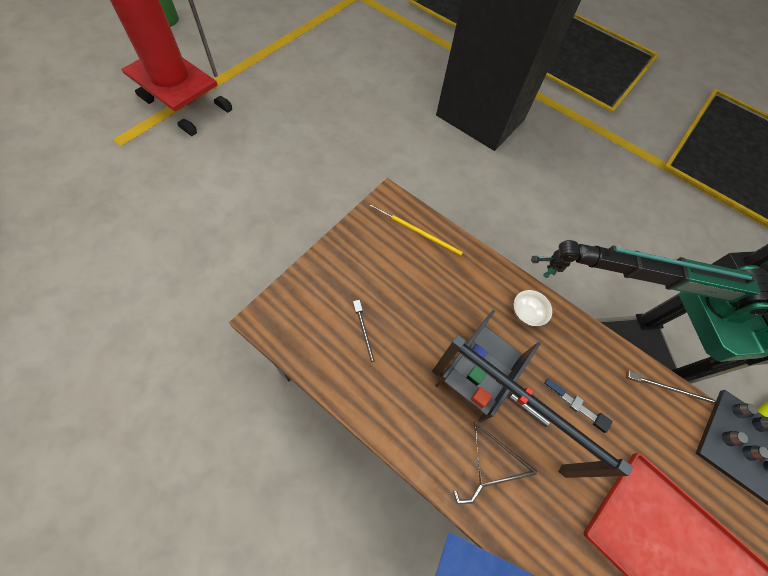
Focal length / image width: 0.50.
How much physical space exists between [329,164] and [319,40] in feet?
4.996

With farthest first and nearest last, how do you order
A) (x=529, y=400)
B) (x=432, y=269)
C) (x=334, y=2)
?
(x=334, y=2)
(x=432, y=269)
(x=529, y=400)

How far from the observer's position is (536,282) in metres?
1.754

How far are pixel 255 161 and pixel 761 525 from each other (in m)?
3.348

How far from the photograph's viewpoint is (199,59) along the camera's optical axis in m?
3.506

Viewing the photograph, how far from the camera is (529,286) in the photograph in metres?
1.742

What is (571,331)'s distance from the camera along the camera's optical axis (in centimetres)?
166.2

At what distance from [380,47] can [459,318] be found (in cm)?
320.1

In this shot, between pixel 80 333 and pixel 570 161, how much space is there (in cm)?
369.7

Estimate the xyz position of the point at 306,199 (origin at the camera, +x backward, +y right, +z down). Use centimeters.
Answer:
(-292.3, -56.7, -64.8)

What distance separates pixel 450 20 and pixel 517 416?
4.009 m

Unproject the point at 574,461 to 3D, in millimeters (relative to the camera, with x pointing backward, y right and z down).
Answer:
(-1437, 686, 624)

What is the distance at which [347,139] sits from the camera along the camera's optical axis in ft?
10.539

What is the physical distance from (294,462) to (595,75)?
4.159 m

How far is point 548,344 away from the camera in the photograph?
64.14 inches

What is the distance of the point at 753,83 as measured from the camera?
3.916 m

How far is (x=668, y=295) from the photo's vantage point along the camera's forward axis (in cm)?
277.9

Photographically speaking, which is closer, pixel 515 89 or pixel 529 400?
pixel 529 400

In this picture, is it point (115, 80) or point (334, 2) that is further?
point (334, 2)

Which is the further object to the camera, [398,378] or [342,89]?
[342,89]

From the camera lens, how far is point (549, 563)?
1294 mm

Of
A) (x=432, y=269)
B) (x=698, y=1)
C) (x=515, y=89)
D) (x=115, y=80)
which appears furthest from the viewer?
(x=698, y=1)

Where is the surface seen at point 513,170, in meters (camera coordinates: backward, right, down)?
(-3.191, 1.035, -0.939)
